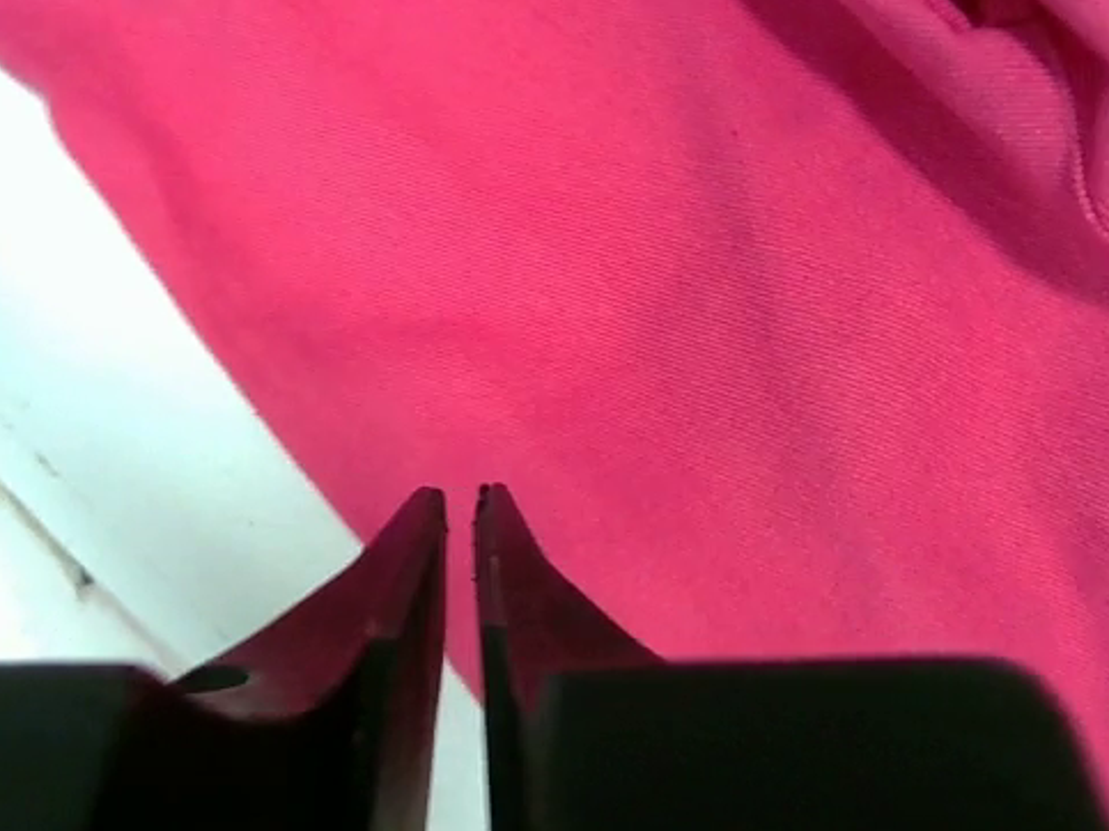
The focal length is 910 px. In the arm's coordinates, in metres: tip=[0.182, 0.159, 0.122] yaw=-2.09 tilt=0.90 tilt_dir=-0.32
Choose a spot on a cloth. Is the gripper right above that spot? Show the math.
Cloth: at (614, 173)
Spot straight below the gripper: (561, 459)
Offset right in the picture ≈ 0.016 m
Offset up in the picture ≈ 0.073 m
Picture right, in the arm's axes = (cos(yaw), sin(yaw)) = (cos(-2.09), sin(-2.09)) = (-0.496, -0.868)
Picture up, in the arm's axes = (-sin(yaw), cos(yaw)) = (0.868, -0.496)
Move = offset right * picture right + offset up * picture up = 0.016 * (-0.496, -0.868) + 0.073 * (0.868, -0.496) = (0.055, -0.050) m
New position = tip + move = (0.182, 0.159) + (0.055, -0.050) = (0.237, 0.109) m
Distance to move = sqrt(0.055^2 + (-0.050)^2) = 0.074 m
Lined up (within 0.02 m)? 0.074 >= 0.02, so no
